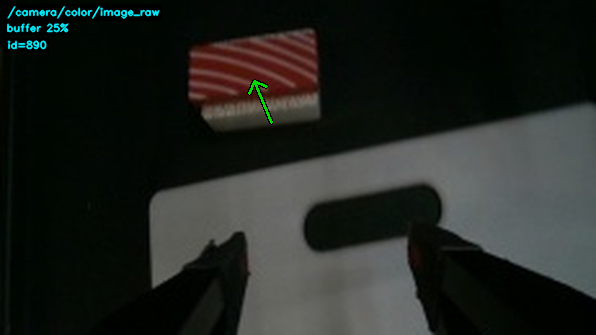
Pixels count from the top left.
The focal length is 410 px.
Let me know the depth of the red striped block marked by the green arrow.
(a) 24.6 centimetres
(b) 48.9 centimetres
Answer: a
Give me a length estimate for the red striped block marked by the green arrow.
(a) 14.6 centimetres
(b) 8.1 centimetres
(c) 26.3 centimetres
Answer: b
